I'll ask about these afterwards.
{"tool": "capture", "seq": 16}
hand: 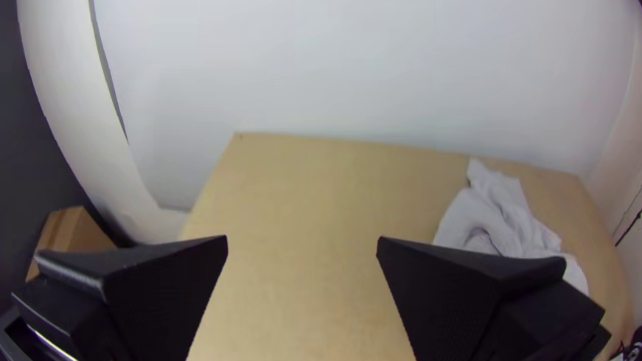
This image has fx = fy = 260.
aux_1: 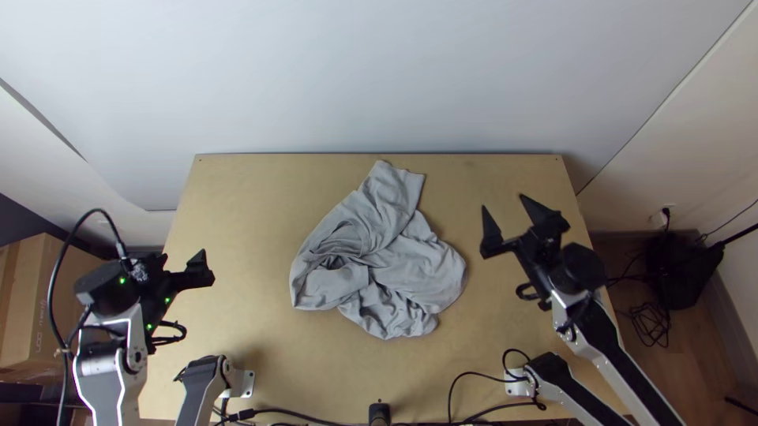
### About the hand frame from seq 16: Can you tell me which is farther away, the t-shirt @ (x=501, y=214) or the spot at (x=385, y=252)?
The t-shirt @ (x=501, y=214).

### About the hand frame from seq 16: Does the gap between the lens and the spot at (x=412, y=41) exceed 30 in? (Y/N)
N.

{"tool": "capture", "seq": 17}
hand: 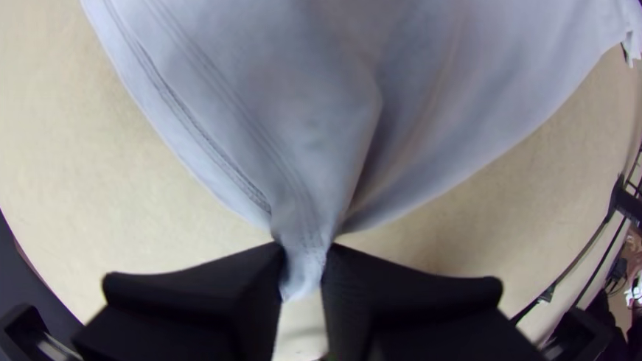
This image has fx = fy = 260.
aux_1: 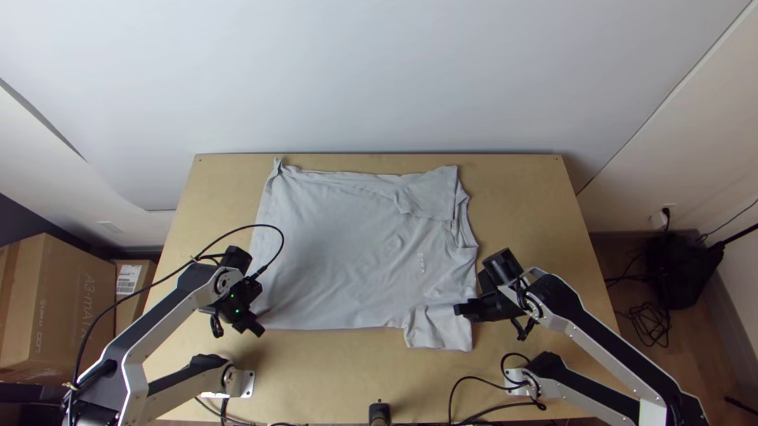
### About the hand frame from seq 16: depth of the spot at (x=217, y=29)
17.5 in.

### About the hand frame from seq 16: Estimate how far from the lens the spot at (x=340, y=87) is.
21.2 in.

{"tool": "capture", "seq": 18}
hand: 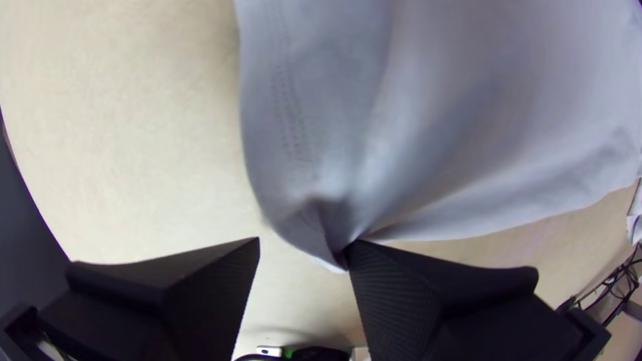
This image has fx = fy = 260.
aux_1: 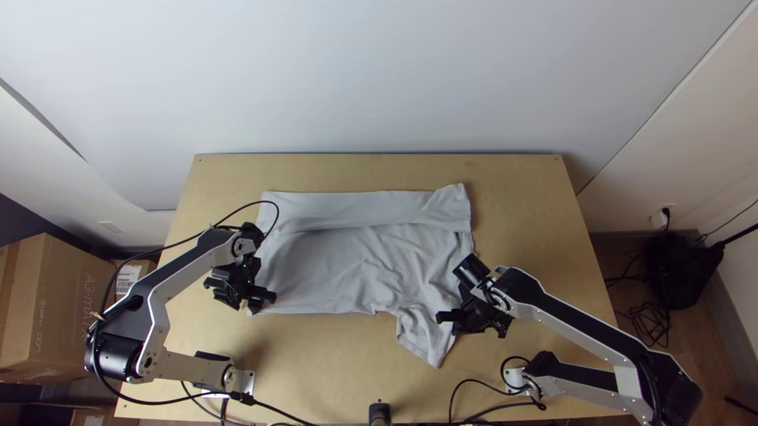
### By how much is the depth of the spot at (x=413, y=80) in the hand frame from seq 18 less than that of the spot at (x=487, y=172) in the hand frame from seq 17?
1.1 in.

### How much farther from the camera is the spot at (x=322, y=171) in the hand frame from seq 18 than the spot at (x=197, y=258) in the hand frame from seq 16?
1.0 in.

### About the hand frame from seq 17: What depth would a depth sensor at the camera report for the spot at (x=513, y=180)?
4.5 in.

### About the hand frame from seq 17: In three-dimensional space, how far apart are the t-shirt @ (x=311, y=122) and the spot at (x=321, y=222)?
1.6 in.

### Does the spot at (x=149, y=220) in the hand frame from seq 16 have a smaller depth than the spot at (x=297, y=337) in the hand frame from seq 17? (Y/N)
N.

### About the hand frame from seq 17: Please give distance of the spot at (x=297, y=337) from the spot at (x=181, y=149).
5.4 in.

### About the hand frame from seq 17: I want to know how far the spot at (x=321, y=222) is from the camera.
4.1 in.

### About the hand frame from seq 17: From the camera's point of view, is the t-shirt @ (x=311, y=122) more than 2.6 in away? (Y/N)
Y.

